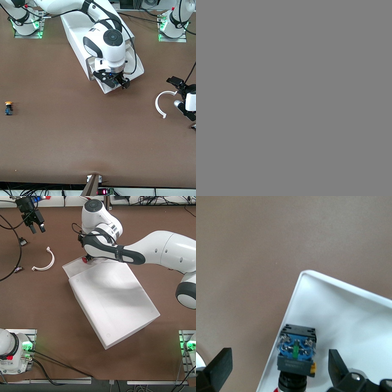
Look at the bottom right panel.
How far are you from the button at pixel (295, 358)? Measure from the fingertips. 1.8 cm.
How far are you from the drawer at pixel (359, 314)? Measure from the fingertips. 8.9 cm.
